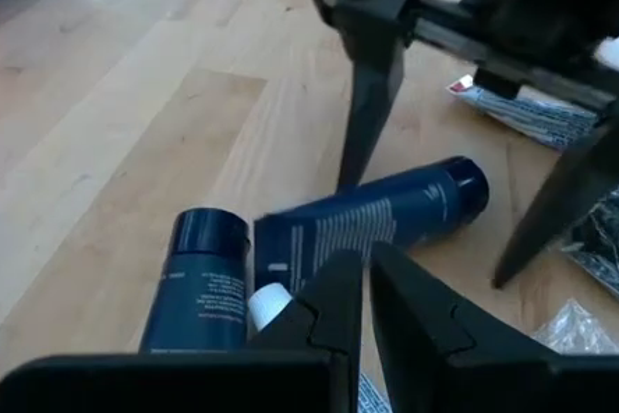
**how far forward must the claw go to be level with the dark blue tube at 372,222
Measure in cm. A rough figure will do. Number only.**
5

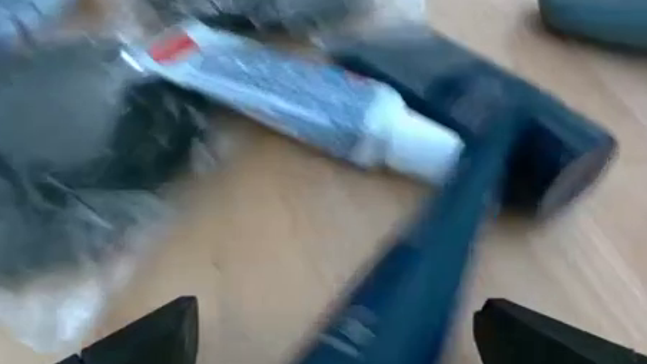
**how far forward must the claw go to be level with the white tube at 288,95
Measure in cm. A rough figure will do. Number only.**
5

